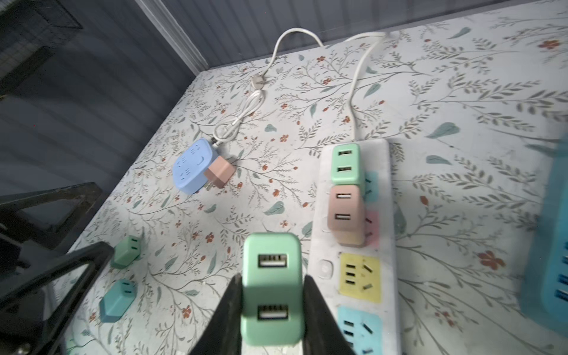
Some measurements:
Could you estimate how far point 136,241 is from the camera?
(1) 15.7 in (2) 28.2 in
1
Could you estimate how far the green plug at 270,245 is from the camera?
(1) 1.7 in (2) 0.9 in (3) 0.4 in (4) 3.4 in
4
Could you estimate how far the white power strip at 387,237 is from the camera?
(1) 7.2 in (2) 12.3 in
1
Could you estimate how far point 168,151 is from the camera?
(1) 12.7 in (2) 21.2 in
2
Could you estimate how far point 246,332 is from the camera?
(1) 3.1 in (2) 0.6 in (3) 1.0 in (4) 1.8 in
1
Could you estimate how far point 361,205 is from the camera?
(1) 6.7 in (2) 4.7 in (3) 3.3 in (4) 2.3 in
1
